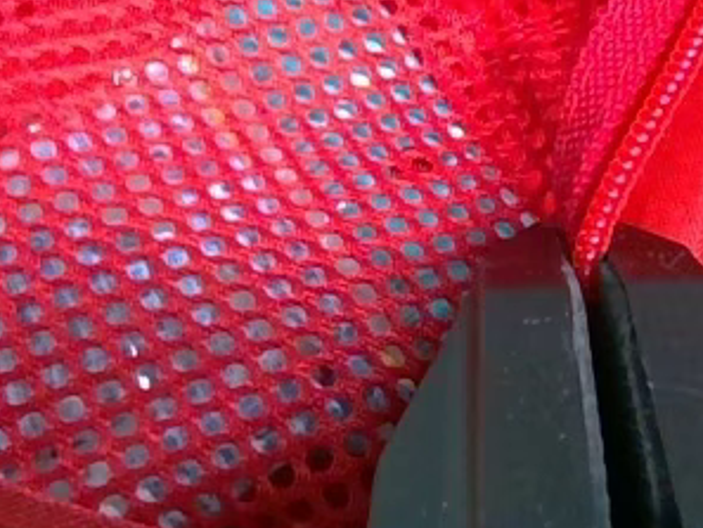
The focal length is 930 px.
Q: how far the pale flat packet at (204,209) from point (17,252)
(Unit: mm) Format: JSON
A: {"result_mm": 20}
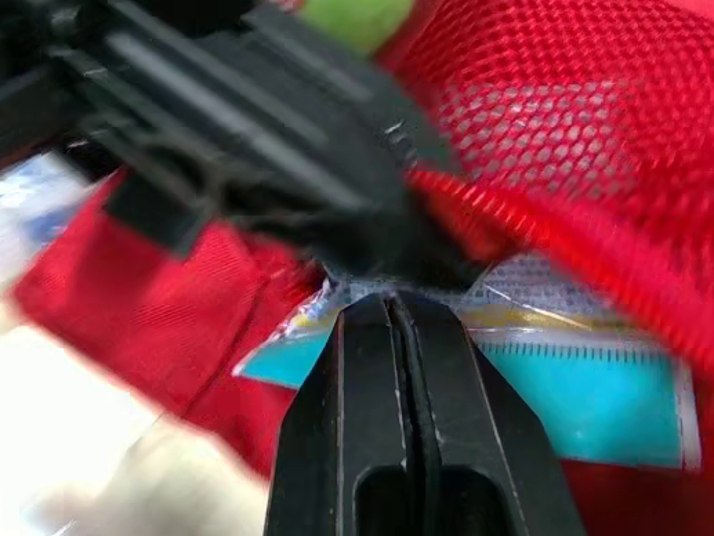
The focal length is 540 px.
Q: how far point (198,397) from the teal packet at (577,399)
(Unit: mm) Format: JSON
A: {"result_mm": 76}
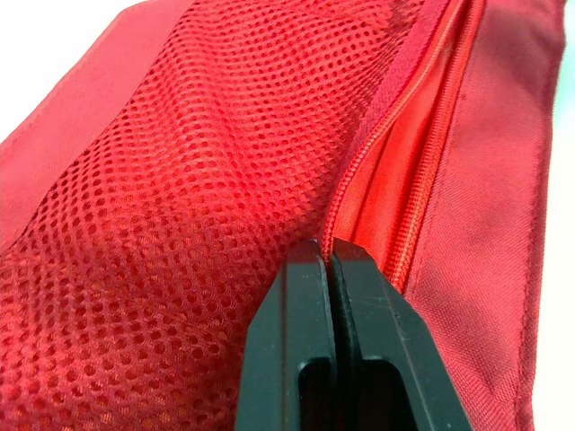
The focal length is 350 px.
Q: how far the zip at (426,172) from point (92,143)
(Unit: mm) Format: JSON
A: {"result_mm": 109}
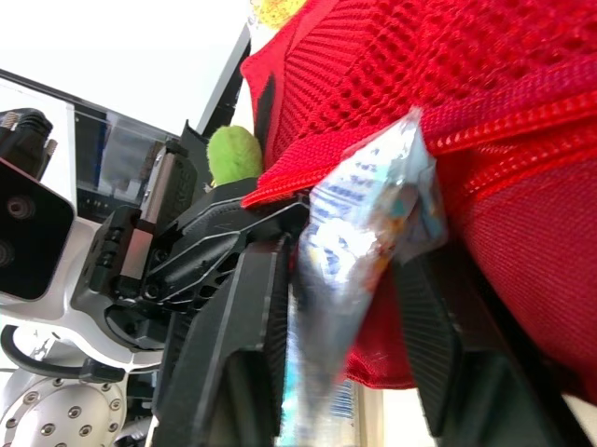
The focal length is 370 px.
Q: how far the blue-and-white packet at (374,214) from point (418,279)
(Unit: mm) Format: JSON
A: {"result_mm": 15}
